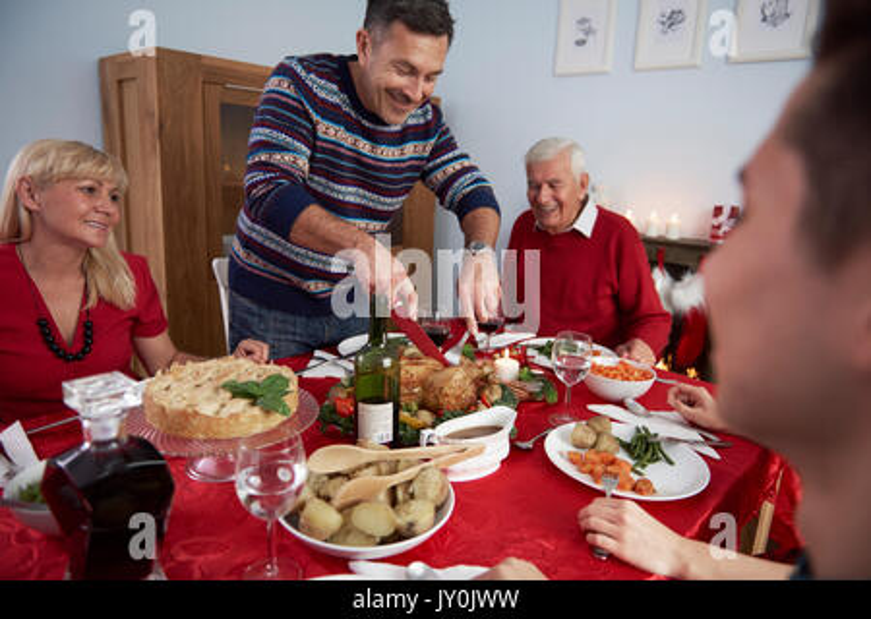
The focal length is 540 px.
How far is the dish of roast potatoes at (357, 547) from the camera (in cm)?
88.9
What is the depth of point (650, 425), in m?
1.467
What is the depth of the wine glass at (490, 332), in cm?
186.0
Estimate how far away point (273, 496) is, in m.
0.846
